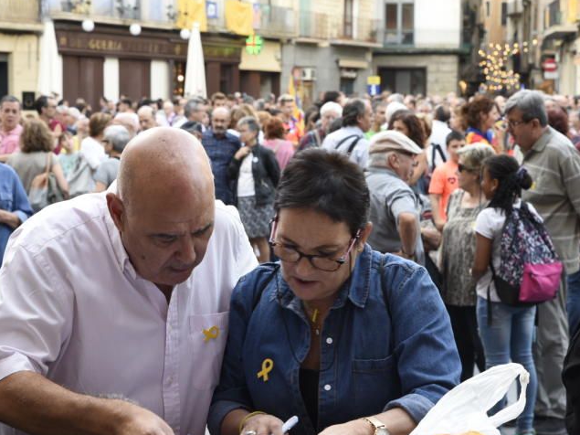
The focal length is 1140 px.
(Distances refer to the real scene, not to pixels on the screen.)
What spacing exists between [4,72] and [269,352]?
98.7ft

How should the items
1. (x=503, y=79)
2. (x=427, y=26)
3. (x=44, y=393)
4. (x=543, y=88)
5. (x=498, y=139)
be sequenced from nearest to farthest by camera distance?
(x=44, y=393) → (x=498, y=139) → (x=503, y=79) → (x=543, y=88) → (x=427, y=26)

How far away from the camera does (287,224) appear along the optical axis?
2906mm

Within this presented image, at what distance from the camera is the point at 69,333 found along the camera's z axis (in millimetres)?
3017

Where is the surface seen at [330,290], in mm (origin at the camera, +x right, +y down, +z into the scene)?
(105, 189, 2955)

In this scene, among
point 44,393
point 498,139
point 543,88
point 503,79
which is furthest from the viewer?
point 543,88

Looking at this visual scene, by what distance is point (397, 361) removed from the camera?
297 cm

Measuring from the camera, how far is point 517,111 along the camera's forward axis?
7277mm

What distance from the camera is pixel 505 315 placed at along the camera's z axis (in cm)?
668

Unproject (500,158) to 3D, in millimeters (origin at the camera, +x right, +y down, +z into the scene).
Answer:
(1222, -343, 6587)

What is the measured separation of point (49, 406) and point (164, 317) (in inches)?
16.4

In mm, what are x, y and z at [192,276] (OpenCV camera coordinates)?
(-265, 160, 3097)

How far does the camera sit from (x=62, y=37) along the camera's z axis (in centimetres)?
3338

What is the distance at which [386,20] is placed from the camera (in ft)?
168

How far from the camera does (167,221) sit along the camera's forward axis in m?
2.81

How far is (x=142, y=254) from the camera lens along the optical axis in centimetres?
291

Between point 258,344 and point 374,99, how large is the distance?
18240mm

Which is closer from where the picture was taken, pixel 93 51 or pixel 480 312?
pixel 480 312

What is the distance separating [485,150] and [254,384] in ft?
14.1

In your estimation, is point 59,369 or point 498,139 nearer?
point 59,369

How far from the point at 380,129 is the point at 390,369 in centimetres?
1081

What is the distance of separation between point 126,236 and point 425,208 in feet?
22.1

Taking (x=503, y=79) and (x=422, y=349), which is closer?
(x=422, y=349)
